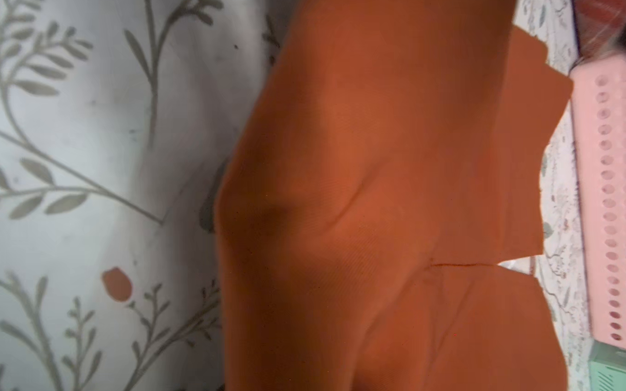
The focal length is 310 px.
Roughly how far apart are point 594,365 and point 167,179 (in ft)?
1.752

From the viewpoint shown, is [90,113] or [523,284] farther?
[523,284]

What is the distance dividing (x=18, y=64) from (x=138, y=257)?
0.149 ft

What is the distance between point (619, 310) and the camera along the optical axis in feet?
1.215

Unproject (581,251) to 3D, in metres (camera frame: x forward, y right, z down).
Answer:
(0.374, 0.307, 0.062)

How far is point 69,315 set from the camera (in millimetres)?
65

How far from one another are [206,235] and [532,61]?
26.8 cm

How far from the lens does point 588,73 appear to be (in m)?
0.326

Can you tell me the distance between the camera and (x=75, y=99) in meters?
0.068

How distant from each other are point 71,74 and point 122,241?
3.7 cm

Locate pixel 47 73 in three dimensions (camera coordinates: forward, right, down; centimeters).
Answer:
(6.5, -5.8, -2.5)

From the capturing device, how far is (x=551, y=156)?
303 millimetres

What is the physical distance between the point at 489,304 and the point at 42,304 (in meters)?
0.215

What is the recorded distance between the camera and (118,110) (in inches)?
2.88

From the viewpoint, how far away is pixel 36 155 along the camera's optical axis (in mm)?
63

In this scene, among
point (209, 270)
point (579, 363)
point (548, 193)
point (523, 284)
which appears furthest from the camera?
point (579, 363)

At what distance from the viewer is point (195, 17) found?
87 millimetres

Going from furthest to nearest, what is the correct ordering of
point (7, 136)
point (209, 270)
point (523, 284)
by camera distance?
point (523, 284) → point (209, 270) → point (7, 136)

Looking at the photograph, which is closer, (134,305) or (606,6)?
(134,305)

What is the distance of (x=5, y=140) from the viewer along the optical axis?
0.060 meters

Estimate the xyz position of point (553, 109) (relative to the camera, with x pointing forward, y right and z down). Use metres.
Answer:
(0.273, 0.197, -0.065)

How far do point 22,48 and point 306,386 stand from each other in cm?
9.3

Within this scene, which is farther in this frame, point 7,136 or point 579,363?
point 579,363
